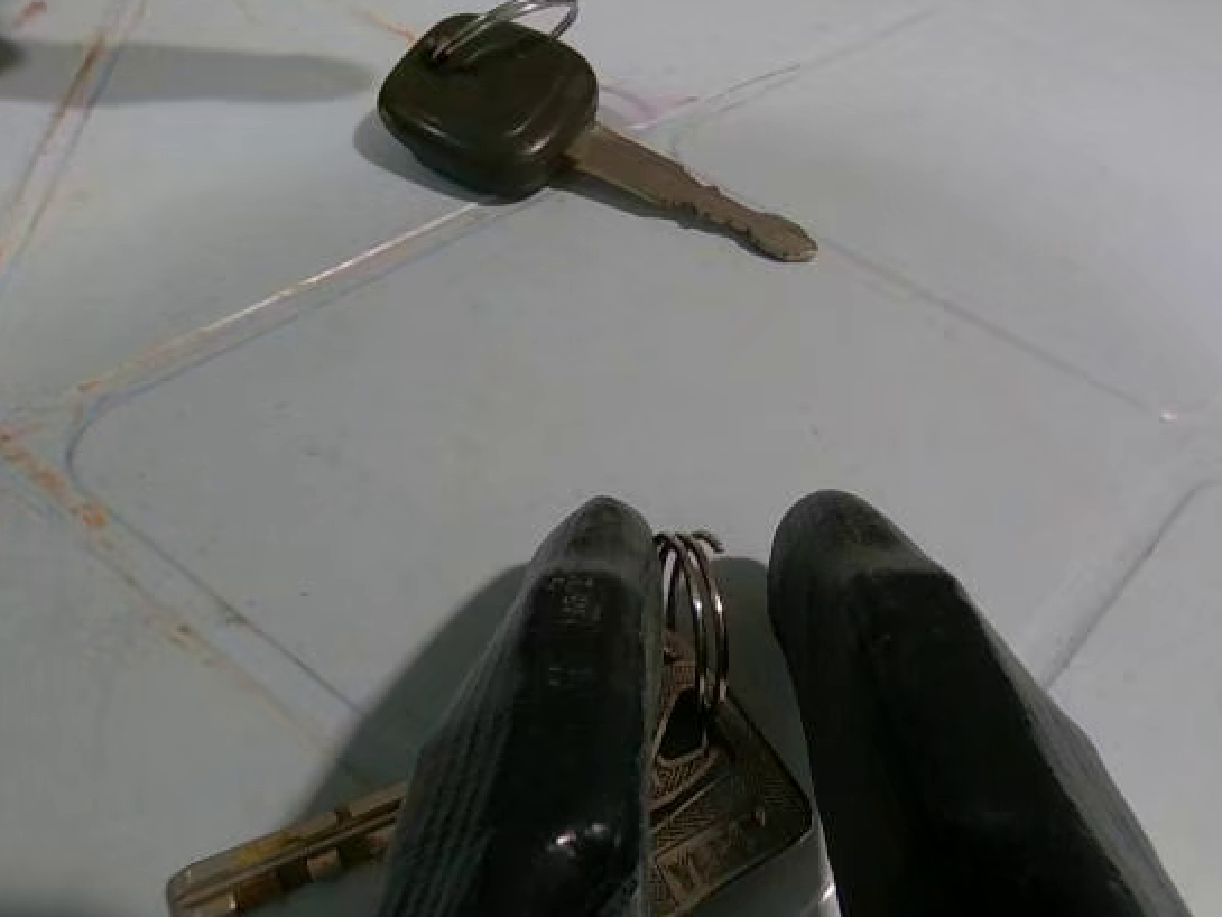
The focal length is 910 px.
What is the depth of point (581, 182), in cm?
16.3
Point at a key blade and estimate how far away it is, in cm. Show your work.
Position in the image: (604, 153)
Edges: (577, 141), (815, 252)
Size in the image = sqrt((815 - 577)^2 + (252 - 141)^2) = 263 px
Actual size ≈ 4.8 cm
Depth = focal length * actual size / size in the image = 910 * 4.8 / 263 = 16.6 cm
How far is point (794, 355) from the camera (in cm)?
14.4
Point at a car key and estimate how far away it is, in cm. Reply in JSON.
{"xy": [489, 97], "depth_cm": 15.9}
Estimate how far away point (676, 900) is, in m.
0.090
